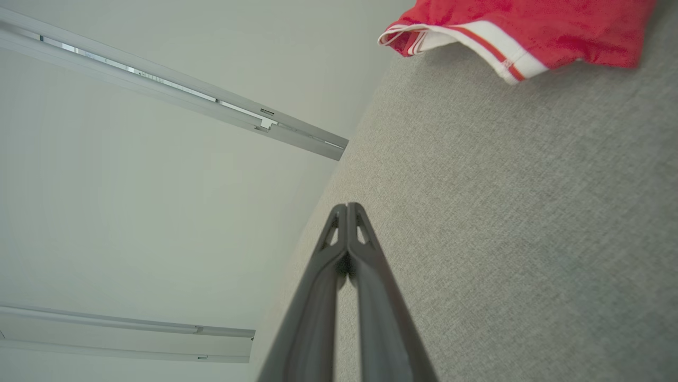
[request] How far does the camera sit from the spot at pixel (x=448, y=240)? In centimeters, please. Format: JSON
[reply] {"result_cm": 18.1}
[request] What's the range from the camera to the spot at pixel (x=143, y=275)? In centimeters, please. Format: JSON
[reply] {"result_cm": 84.8}
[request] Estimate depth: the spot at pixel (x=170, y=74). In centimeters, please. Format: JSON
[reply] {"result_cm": 55.8}
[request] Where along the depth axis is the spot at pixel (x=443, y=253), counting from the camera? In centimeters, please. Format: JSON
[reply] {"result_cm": 18.1}
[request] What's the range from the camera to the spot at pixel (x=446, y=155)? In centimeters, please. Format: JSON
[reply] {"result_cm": 20.2}
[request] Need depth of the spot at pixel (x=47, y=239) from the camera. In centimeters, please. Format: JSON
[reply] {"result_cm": 72.3}
